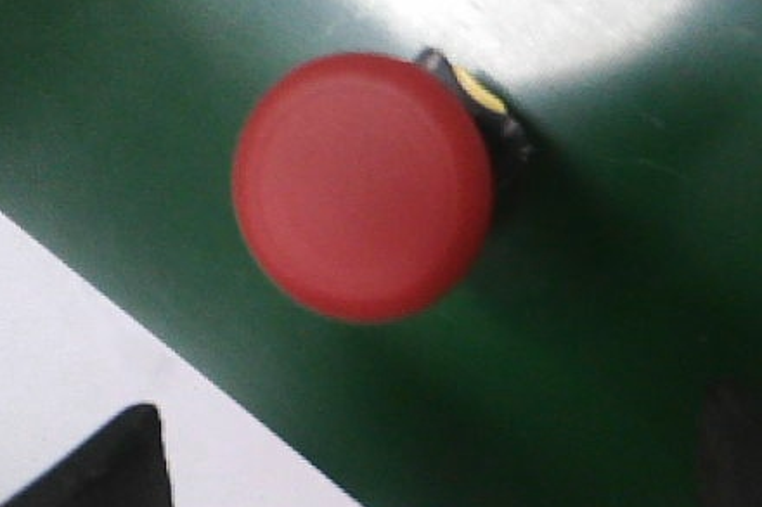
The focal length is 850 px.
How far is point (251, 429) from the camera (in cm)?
28.6
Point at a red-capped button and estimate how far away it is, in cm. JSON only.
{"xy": [362, 168], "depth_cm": 11.1}
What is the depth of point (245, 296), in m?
0.205
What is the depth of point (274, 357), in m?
0.206
